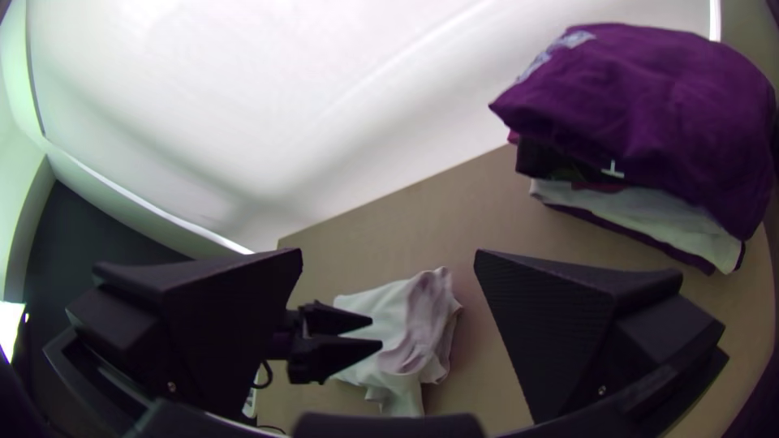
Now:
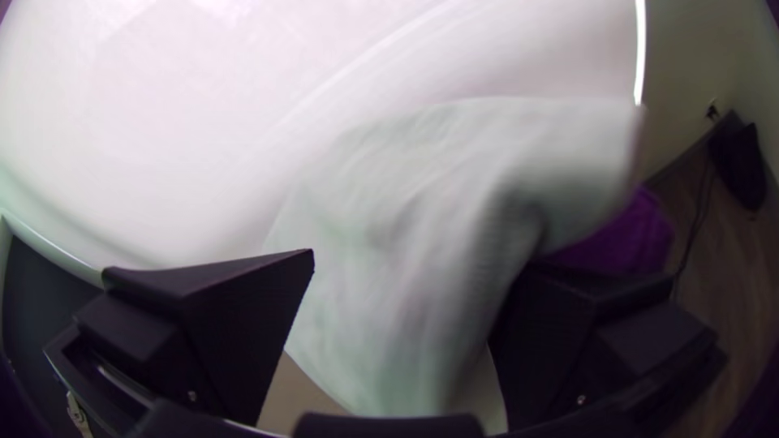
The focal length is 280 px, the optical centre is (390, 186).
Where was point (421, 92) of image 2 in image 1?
[582, 16]
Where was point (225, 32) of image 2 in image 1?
out of view
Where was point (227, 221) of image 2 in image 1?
[356, 133]
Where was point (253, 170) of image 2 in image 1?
[415, 67]
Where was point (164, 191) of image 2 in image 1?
[289, 89]
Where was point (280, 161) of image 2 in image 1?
[448, 59]
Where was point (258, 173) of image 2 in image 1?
[419, 72]
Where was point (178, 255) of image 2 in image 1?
[269, 185]
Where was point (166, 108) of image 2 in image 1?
out of view
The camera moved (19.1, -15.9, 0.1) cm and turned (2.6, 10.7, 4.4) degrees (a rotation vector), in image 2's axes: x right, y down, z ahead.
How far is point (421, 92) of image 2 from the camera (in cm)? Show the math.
In image 1: (582, 16)
Lens distortion: too large to triangulate
Depth by eye ≈ 38.5 cm
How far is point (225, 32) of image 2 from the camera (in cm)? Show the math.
In image 1: out of view, so can't triangulate
Depth by eye ≈ 27.0 cm
